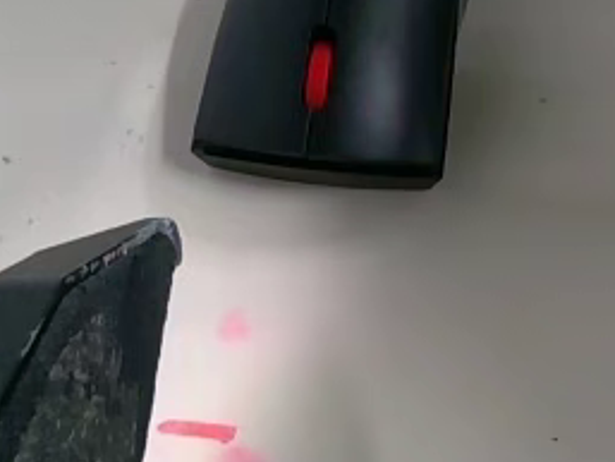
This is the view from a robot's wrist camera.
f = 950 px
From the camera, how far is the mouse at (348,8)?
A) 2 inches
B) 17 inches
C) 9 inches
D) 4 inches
C) 9 inches
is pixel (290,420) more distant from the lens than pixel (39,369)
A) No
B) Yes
B) Yes
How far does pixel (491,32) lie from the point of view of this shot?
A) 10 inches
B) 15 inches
A) 10 inches
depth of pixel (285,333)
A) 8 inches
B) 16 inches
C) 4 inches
A) 8 inches
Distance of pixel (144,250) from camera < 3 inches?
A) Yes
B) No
B) No
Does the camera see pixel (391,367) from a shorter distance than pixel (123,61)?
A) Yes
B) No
A) Yes
